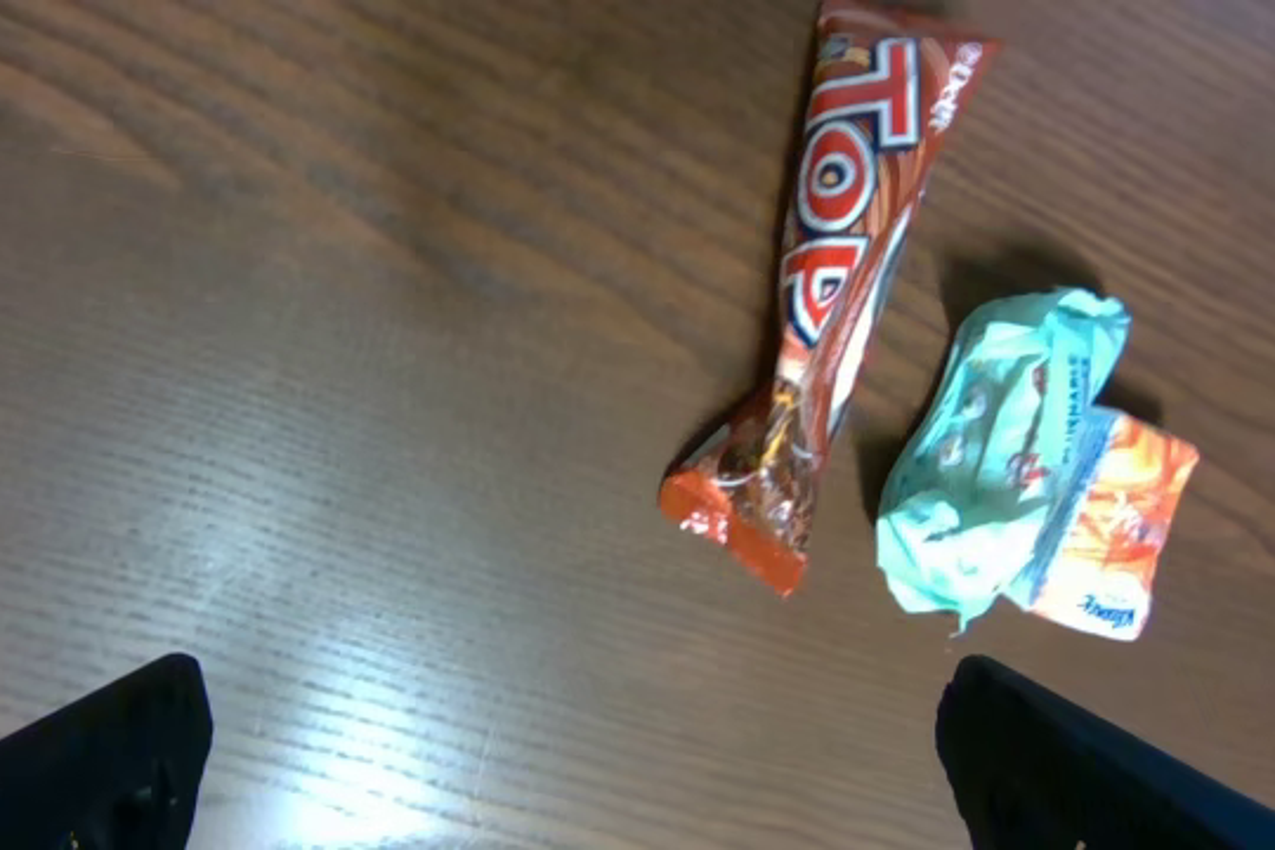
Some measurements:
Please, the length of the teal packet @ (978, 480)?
114 mm

